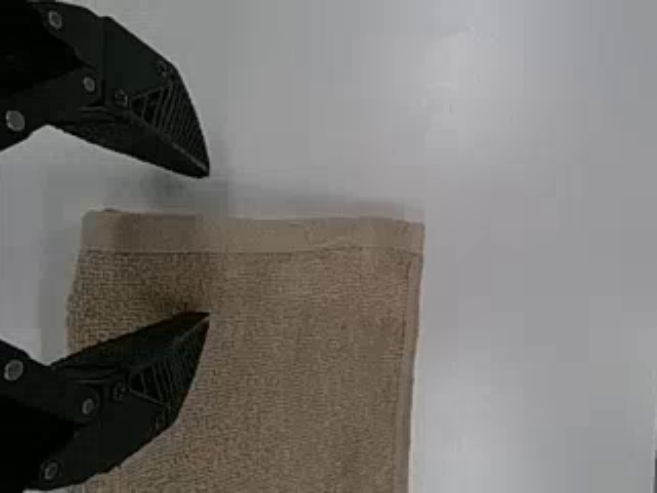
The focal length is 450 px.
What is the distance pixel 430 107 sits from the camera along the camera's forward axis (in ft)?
0.816

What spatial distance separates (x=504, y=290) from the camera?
27.8 centimetres

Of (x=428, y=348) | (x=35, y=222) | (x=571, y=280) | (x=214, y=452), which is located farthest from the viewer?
(x=571, y=280)

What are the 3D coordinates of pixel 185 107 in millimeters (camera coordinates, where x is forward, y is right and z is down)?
(159, -49, -48)

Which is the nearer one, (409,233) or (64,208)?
(64,208)

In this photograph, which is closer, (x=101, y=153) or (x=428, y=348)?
(x=101, y=153)

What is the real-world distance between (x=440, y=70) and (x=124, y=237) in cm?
18.6

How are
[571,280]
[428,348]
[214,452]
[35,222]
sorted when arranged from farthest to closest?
1. [571,280]
2. [428,348]
3. [214,452]
4. [35,222]

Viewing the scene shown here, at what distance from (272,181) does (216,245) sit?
0.142 feet

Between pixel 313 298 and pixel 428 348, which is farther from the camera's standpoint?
pixel 428 348

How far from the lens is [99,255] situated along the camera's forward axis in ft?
0.616

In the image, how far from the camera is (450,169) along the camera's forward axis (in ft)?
0.842

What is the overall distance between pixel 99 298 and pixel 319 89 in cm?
13.9

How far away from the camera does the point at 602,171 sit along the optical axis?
0.301 meters

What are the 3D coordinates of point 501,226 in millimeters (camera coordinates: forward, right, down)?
(273, 110, -12)

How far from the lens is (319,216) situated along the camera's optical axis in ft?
0.759

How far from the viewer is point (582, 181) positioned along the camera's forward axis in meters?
0.295

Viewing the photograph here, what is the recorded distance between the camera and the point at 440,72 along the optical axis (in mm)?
249

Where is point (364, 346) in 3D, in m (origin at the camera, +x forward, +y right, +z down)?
(0.242, 0.020, 0.054)

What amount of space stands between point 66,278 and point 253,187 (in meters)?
0.087

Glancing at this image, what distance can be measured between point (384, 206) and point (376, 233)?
20 mm

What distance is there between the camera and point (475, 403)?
0.276m

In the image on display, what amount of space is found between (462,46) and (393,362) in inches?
7.40
